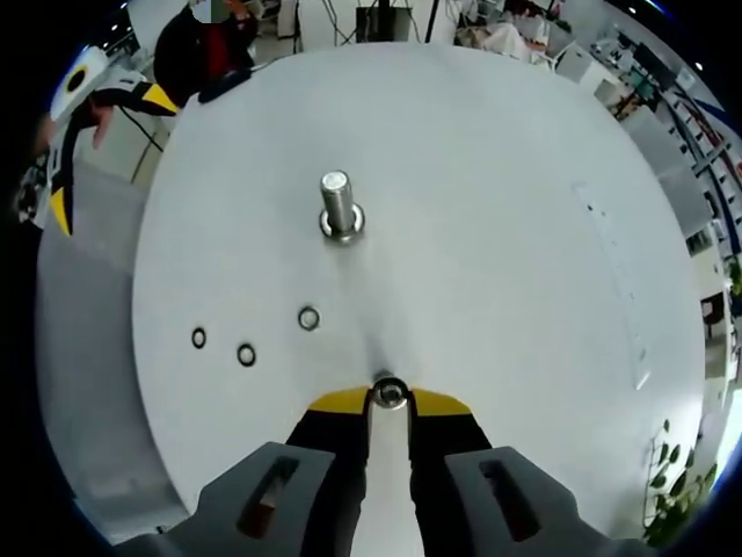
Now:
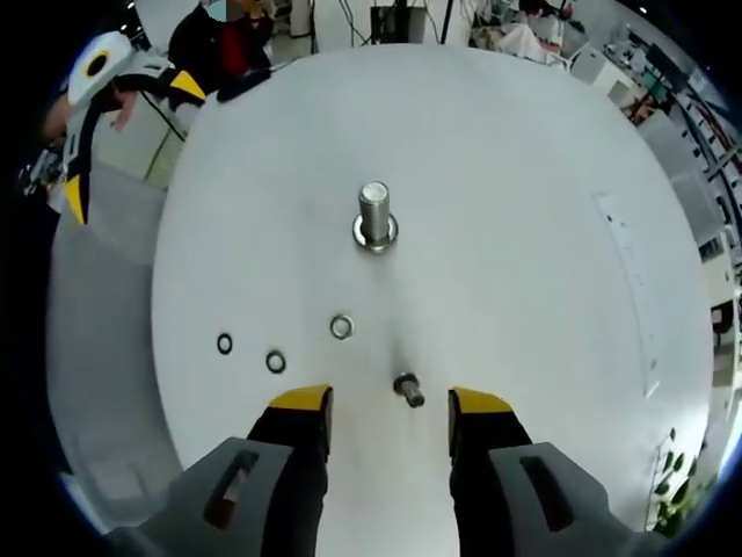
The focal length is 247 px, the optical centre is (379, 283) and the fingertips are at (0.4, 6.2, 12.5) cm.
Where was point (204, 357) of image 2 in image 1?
[180, 353]
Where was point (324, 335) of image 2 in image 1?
[292, 327]
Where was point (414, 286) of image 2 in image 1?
[382, 276]
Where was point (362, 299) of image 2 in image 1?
[329, 290]
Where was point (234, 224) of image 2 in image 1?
[210, 221]
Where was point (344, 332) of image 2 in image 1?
[312, 323]
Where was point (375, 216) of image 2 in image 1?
[338, 205]
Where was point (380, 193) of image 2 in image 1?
[340, 181]
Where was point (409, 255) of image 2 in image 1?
[379, 246]
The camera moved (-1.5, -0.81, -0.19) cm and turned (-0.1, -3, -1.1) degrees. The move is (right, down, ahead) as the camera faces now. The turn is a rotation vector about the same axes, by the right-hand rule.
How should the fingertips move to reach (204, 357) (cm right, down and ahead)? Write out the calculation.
In image 1: (180, 353)
Lens distortion: large, but it mostly cancels out here
With the camera's turn undone = (180, 353) rotated by (0.1, 3, 1.1) degrees = (199, 346)
Parallax in y = 346 - 357 = -11 px
Pixels from centre = 346 - 283 = 63 px
Depth = (focal length × move down - pixels from centre × move ahead) / parallax = (247 × (-0.81) - 63 × (-0.19)) / (-11) = (-200.07 - (-11.97)) / (-11) = -188.1 / (-11) = 17.1 cm
Right of the camera ≈ -15.5 cm
Down from the camera ≈ 6.6 cm
From the fingertips = (right, down, depth) - fingertips = (-15.5, 6.6, 17.1) - (0.4, 6.2, 12.5) = (-15.9, 0.4, 4.6) cm
Would the fingertips close on that exact spot? no
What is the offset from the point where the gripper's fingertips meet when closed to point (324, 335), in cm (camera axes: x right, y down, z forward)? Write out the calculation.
In image 1: (292, 327)
Lens distortion: too large to triangulate
Depth ≈ 18.5 cm
Right of the camera ≈ -4.3 cm
Down from the camera ≈ 4.1 cm
From the fingertips = (right, down, depth) - fingertips = (-4.3, 4.1, 18.5) - (0.4, 6.2, 12.5) = (-4.7, -2.1, 6.0) cm
Would the fingertips close on that exact spot? no
